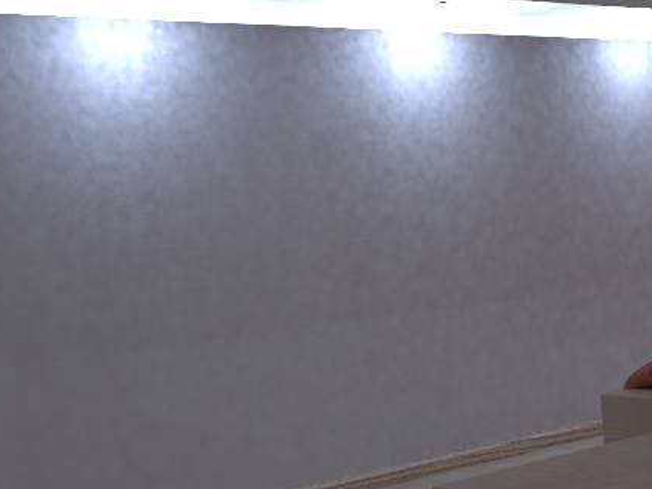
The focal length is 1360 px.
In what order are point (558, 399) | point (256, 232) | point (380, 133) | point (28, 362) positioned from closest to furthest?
point (28, 362)
point (256, 232)
point (380, 133)
point (558, 399)

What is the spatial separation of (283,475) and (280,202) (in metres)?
0.74

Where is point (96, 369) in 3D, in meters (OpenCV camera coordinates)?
(-0.56, 0.31, 3.43)

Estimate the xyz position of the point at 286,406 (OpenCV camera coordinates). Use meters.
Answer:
(-0.10, 0.44, 3.74)

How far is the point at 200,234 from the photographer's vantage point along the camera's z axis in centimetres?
360

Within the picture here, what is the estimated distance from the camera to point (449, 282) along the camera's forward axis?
408cm

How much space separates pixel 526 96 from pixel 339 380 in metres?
1.13

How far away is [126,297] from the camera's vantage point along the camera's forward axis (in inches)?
137

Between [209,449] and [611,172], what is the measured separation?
5.66ft

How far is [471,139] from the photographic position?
163 inches

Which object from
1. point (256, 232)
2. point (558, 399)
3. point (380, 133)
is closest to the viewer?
point (256, 232)

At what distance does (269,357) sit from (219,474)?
338mm

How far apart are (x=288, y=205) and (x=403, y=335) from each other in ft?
1.77

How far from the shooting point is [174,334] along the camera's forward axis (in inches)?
140

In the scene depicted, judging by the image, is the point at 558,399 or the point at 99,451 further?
the point at 558,399

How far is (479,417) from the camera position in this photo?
413 cm

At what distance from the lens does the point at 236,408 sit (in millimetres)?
3647

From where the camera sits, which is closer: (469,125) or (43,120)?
(43,120)

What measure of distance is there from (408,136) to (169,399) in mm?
1062

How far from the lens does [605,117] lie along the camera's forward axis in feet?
14.7

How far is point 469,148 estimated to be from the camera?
163 inches

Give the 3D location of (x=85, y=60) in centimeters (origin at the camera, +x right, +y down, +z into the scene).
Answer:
(-58, -45, 344)

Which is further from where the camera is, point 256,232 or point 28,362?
point 256,232
